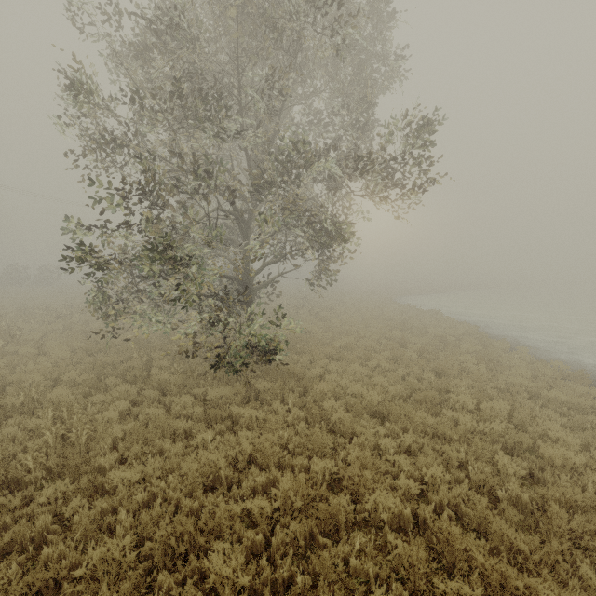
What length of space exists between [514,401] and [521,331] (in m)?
15.1

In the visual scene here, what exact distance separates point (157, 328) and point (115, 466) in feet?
13.7

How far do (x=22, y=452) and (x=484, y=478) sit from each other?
9.16 m

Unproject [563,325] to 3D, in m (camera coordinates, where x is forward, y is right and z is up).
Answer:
(24.17, 21.57, -2.23)

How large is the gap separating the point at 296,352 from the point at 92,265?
935cm

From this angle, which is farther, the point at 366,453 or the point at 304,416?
the point at 304,416

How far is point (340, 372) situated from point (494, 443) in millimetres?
5264

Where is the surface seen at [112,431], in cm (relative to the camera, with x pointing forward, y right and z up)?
(680, -424, -305)

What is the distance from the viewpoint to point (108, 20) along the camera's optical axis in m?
7.71

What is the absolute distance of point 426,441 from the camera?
6.92 meters

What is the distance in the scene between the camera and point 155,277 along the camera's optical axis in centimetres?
827

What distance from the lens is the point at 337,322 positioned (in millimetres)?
18594

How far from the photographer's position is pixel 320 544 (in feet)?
14.7

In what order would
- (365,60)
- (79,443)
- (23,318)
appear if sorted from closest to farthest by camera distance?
(79,443) → (365,60) → (23,318)

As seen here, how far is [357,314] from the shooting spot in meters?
22.6

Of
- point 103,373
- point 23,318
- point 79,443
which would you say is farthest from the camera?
point 23,318

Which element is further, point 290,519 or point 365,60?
point 365,60

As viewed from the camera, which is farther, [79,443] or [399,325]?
[399,325]

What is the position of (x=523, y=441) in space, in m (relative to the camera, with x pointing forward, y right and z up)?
(6.74, 5.11, -3.25)

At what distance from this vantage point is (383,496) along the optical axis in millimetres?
4984
